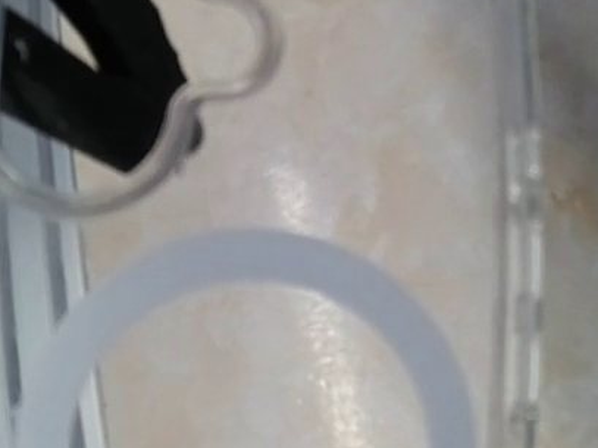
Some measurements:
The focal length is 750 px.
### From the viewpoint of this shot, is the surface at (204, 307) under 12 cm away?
No.

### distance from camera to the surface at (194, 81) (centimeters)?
29.1 cm.

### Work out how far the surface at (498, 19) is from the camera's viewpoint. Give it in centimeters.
24.1 cm.

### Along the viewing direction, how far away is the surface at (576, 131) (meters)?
0.220 m.

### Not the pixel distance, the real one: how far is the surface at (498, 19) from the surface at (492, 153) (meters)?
0.047 m.

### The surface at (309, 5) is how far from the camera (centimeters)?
27.7 cm.

